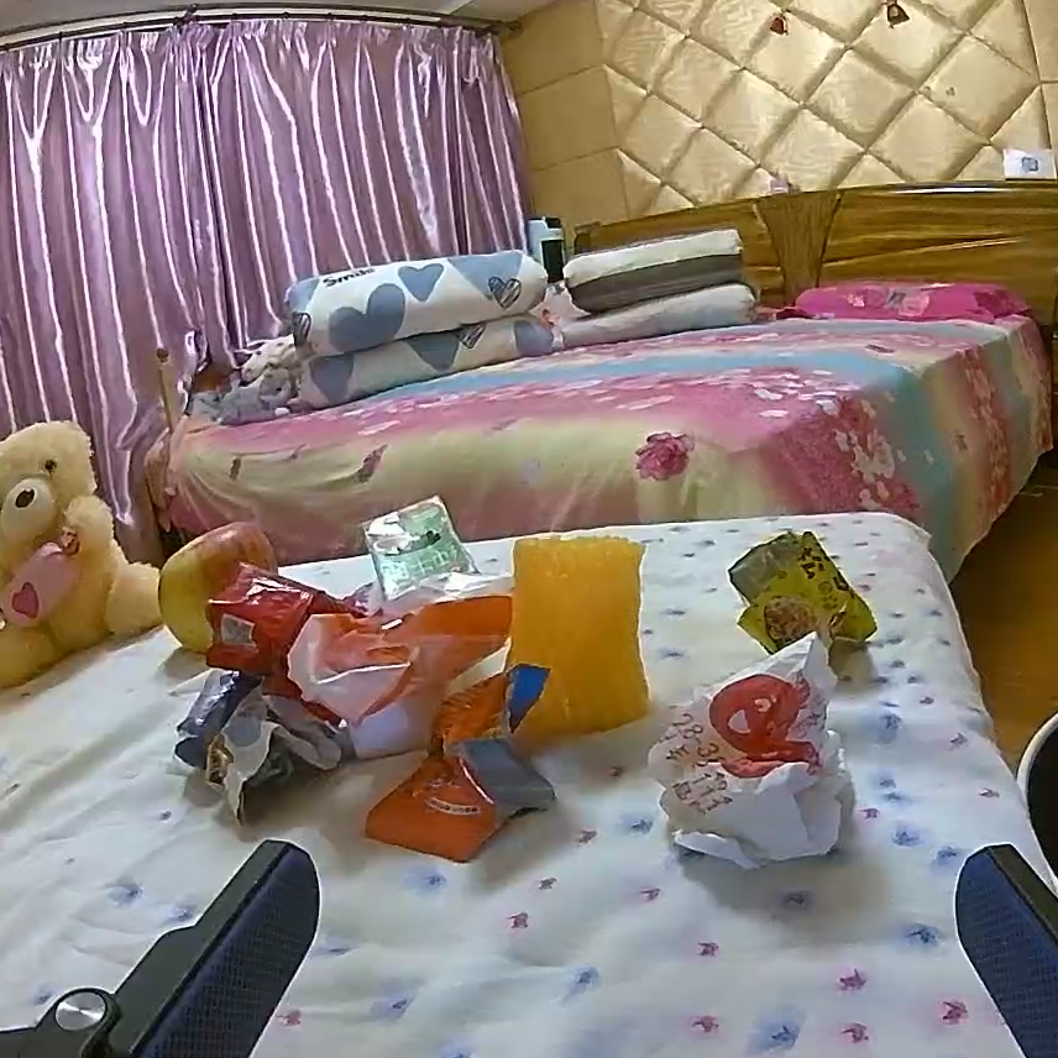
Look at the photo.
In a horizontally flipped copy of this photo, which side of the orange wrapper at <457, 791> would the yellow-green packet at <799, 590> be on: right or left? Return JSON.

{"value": "left"}

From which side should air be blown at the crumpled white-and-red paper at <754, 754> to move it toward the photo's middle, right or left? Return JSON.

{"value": "right"}

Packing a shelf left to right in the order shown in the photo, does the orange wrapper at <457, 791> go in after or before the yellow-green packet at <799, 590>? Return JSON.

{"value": "before"}

